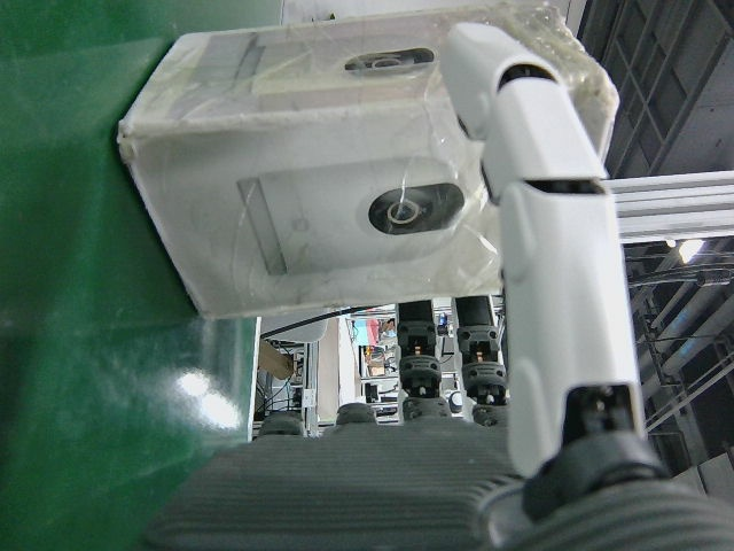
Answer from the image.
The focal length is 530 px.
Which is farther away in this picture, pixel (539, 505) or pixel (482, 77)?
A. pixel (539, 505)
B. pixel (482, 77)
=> B
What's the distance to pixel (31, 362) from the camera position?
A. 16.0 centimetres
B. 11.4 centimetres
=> B
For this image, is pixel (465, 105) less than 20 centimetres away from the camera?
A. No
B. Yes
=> B
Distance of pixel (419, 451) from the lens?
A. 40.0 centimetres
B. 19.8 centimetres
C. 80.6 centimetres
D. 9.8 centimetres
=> D
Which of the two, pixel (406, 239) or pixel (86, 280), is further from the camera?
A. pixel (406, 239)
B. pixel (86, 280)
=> A
